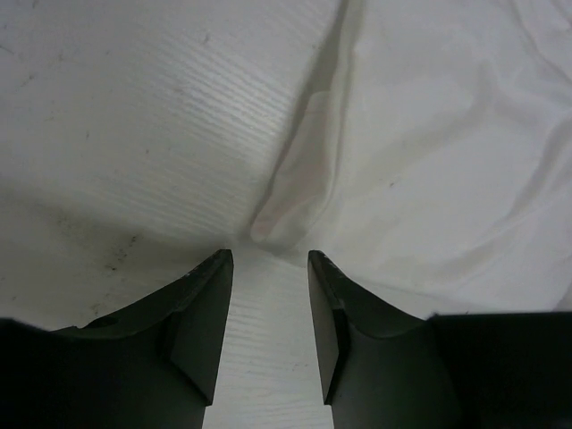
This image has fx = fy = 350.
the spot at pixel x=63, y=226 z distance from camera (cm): 12.0
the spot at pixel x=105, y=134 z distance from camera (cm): 11.9
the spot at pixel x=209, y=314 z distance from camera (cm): 10.8
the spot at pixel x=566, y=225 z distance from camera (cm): 32.5
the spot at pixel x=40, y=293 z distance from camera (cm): 12.2
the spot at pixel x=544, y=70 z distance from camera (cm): 24.0
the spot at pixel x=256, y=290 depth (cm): 16.8
